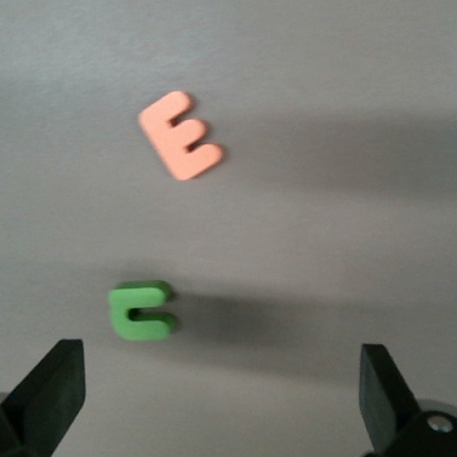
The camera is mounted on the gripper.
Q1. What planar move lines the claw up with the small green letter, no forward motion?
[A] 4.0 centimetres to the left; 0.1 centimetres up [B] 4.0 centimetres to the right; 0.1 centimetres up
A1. A

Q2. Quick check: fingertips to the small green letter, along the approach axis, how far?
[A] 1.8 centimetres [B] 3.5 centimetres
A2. B

